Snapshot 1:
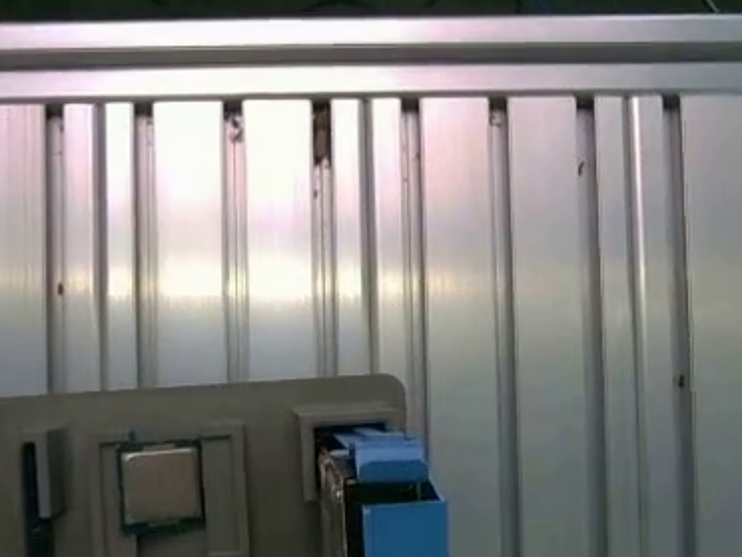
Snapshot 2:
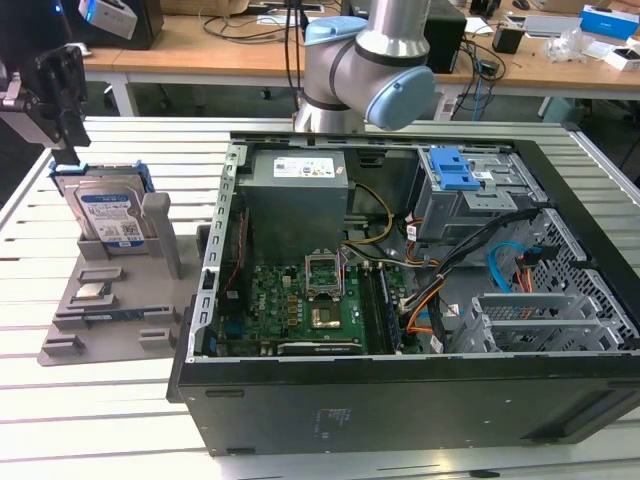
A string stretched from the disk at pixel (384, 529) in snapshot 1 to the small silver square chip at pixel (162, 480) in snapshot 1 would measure 16 cm.
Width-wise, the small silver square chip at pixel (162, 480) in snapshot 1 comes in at 3 cm.
